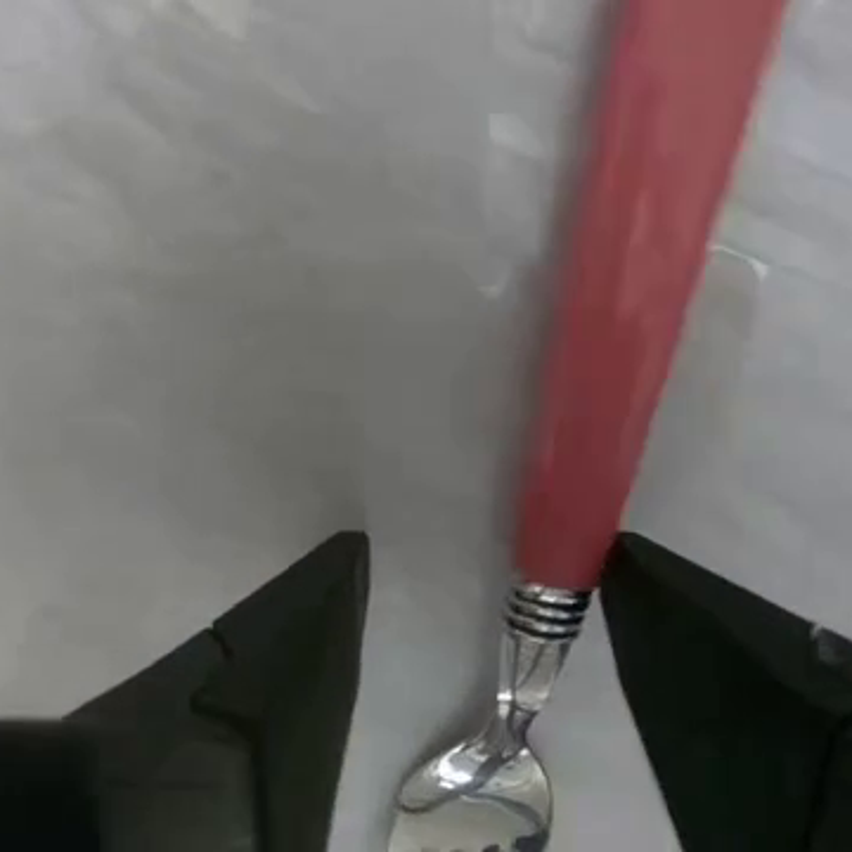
Prompt: The pink handle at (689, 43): lateral and vertical shift needed to align the TCP, in cm? Roughly is fine. Don't use digits.
Response: Right by two centimetres; up by seven centimetres

Prompt: Find the depth of the pink handle. I need it in cm. Roughly is fine. Don't use digits.
Response: Eight centimetres

